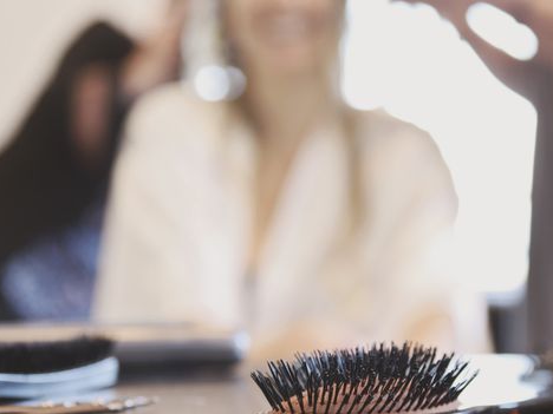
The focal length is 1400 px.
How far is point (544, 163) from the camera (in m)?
2.146
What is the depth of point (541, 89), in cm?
218.8
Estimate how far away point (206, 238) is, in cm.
201.4
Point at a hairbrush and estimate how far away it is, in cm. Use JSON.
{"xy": [386, 399], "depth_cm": 65.0}
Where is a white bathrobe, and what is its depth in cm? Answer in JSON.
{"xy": [303, 235], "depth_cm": 196.9}
